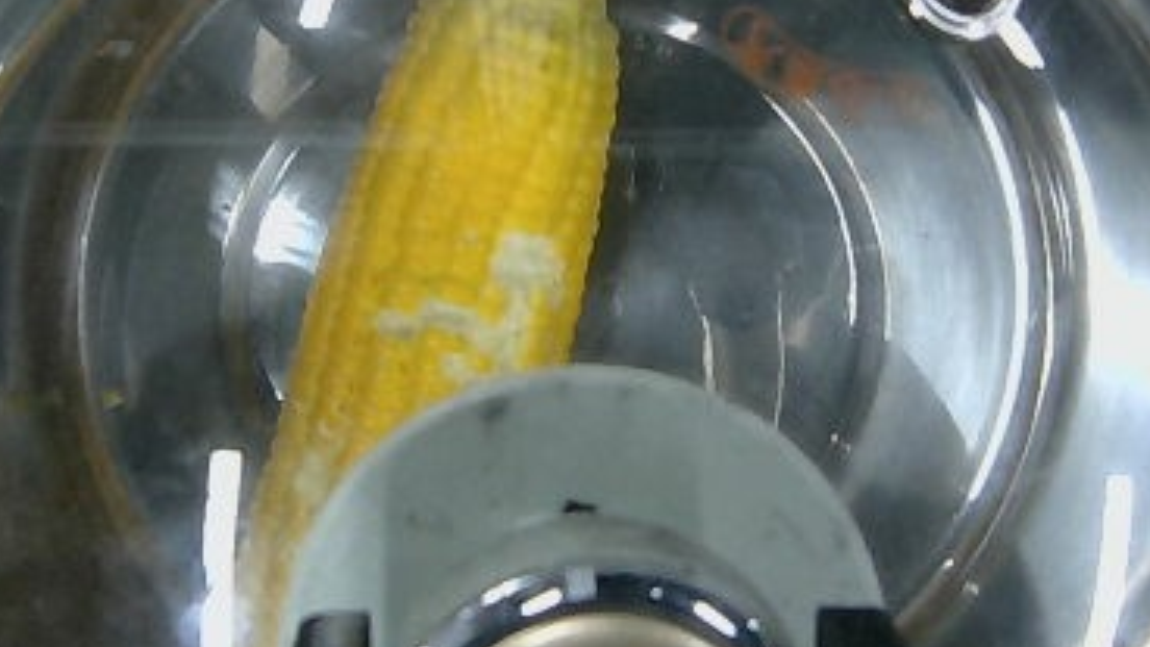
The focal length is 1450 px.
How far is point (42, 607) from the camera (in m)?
0.227
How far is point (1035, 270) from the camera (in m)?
0.258
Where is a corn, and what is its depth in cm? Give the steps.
Location: (479, 229)
Edges: (325, 245), (574, 328)
Size in pixels = sqrt((574 - 325)^2 + (328 - 245)^2) = 262 px
True size ≈ 4.4 cm
Distance from the camera = focal length * true size / size in pixels = 1450 * 4.4 / 262 = 24.4 cm
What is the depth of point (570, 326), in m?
0.245
